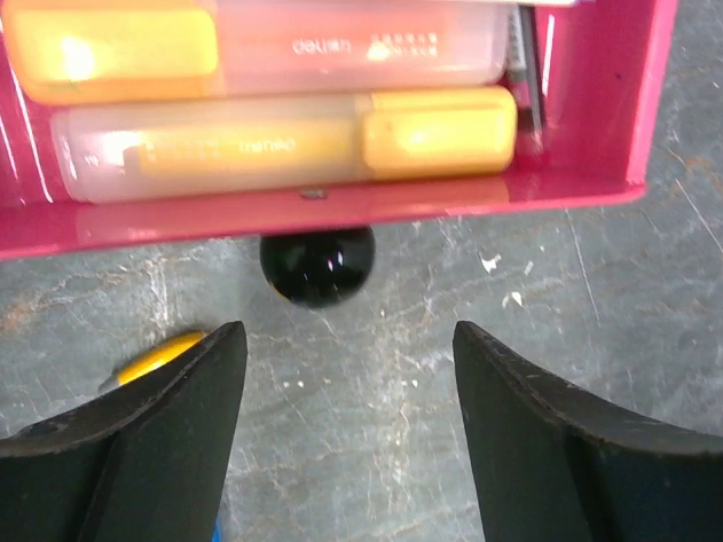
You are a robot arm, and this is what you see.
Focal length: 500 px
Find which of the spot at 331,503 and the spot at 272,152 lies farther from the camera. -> spot at 331,503
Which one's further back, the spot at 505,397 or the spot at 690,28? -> spot at 690,28
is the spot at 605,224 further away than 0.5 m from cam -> no
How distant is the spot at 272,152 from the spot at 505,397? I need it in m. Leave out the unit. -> 0.078
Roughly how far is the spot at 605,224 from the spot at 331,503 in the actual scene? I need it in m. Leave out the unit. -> 0.215
